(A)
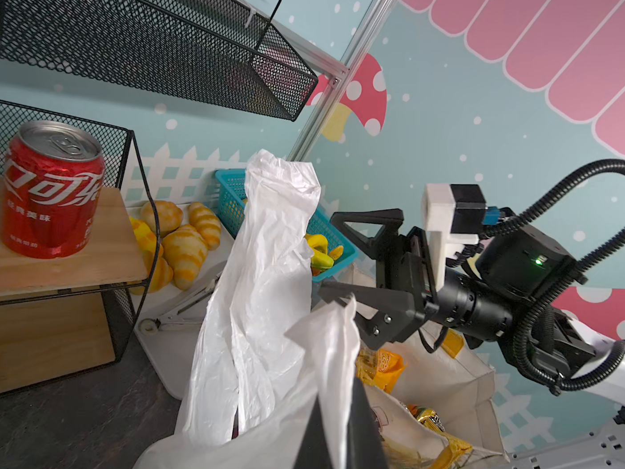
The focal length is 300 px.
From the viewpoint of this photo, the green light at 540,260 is 246 millimeters away.
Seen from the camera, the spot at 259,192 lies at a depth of 205 millimeters.
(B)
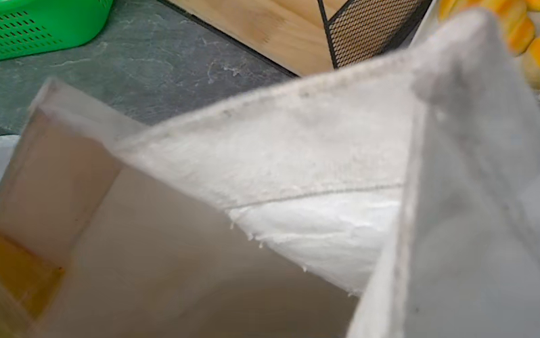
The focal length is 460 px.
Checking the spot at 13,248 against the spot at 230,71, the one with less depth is the spot at 13,248.
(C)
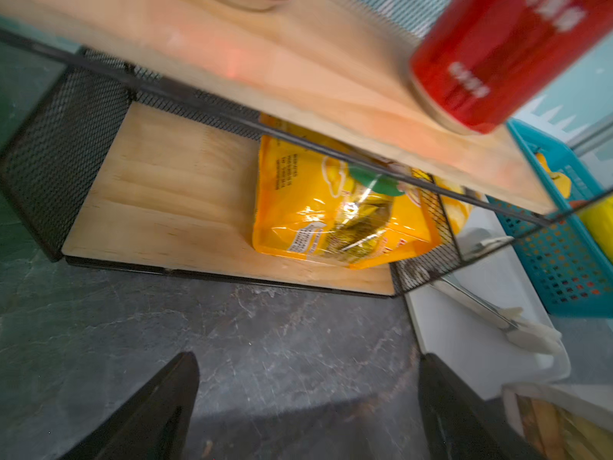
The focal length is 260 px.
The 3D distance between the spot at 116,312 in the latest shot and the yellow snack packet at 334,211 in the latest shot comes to 175 millimeters.
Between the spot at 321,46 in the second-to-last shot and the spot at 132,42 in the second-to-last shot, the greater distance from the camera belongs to the spot at 132,42 in the second-to-last shot.
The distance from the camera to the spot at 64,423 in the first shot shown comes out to 379 millimeters.
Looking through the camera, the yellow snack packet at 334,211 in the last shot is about 215 millimeters away.
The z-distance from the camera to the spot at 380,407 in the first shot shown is 414 millimeters.
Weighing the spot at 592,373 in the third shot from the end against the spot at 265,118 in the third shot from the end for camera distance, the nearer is the spot at 592,373 in the third shot from the end.
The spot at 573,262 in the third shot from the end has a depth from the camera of 242 millimeters.
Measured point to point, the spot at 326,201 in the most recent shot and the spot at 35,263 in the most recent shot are 208 millimeters apart.
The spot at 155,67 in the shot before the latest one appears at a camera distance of 490 millimeters.
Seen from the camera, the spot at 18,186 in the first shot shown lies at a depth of 270 millimeters.
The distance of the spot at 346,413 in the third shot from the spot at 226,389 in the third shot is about 101 millimeters.
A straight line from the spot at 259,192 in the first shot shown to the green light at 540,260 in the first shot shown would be 246 millimeters long.
